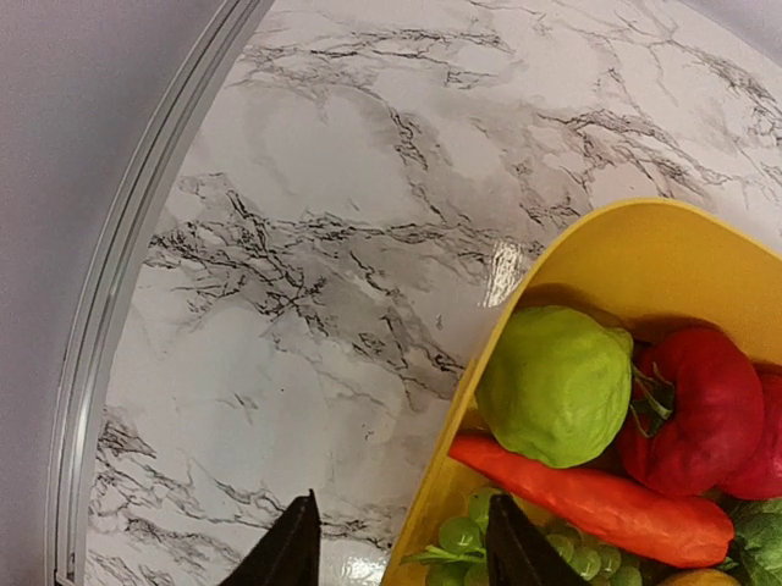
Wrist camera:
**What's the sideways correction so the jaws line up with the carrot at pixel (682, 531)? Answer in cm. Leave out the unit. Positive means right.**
13.9

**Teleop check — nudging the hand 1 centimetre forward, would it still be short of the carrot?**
Yes.

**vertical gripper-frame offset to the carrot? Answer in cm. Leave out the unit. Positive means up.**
-7.9

